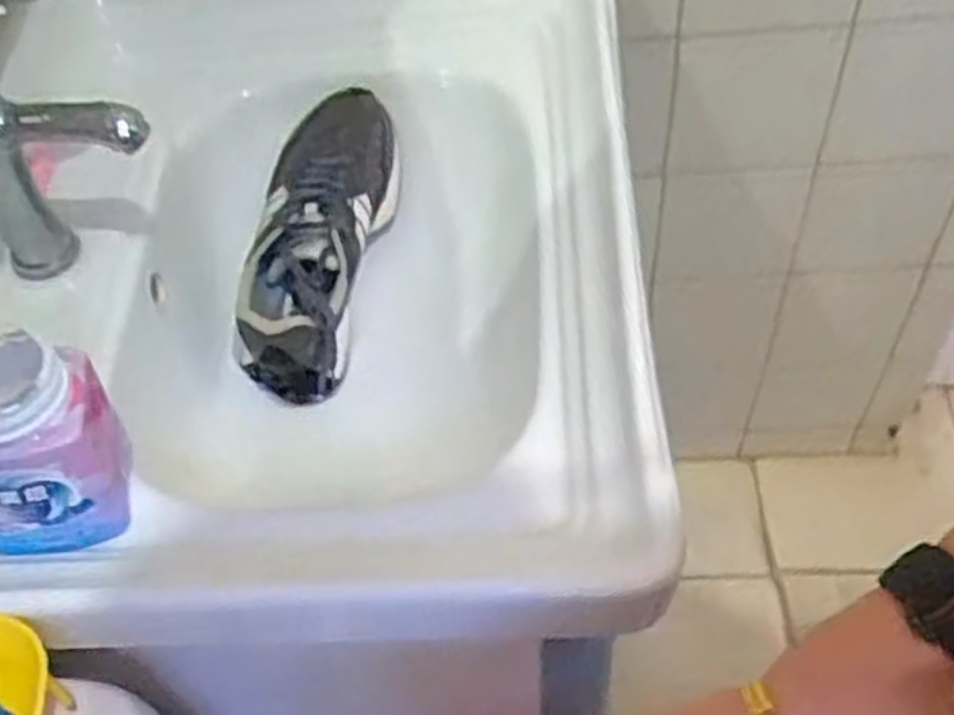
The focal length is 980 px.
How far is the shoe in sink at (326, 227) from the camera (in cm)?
80.1
